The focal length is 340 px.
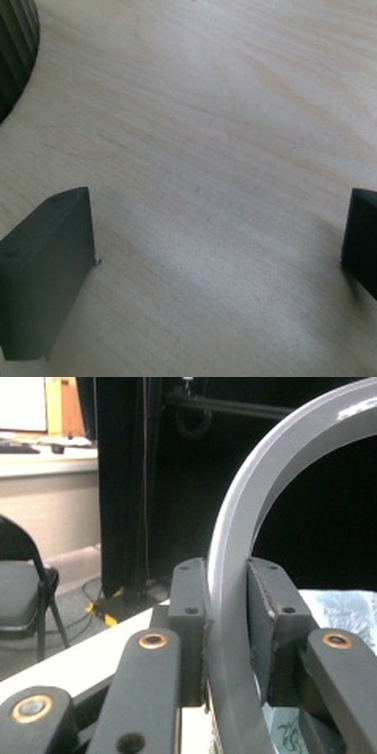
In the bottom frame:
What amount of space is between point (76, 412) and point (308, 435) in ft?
8.27

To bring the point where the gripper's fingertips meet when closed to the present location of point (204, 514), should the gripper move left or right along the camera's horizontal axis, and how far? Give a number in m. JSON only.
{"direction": "right", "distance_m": 0.065}

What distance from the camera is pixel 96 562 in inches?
80.68

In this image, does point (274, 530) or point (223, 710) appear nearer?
point (223, 710)

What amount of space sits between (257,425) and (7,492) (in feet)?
3.47

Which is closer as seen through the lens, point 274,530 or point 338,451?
point 338,451

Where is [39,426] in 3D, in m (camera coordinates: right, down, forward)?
(-0.740, -0.694, 1.694)

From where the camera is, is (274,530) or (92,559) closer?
(274,530)

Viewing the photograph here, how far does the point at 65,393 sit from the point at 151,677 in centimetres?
414.9

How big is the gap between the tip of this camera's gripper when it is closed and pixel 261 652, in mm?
34

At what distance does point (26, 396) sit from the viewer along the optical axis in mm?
1587

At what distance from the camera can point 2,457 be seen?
4.545 feet

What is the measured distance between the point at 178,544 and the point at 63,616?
68.7 centimetres

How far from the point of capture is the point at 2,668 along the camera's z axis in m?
1.34

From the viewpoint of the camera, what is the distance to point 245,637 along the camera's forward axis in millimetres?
91

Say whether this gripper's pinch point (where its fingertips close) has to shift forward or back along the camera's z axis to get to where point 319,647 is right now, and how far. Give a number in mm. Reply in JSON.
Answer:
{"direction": "back", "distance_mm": 44}

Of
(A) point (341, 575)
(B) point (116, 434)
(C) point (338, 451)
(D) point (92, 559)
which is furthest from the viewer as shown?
(D) point (92, 559)

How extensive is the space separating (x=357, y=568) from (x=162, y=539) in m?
0.94

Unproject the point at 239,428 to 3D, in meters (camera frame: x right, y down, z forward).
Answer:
(0.205, -0.551, 1.355)

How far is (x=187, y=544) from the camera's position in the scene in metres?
1.69

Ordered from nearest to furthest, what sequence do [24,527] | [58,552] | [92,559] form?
[24,527] < [58,552] < [92,559]

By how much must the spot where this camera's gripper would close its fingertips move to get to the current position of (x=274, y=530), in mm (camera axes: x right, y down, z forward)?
(338, -151, 1271)

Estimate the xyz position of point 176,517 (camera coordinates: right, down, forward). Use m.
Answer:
(-0.057, -0.237, 1.685)

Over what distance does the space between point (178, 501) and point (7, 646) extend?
3.275 feet

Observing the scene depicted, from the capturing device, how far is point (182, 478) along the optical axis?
1598 millimetres

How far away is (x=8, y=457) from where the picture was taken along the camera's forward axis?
1400 mm

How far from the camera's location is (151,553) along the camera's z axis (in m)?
1.78
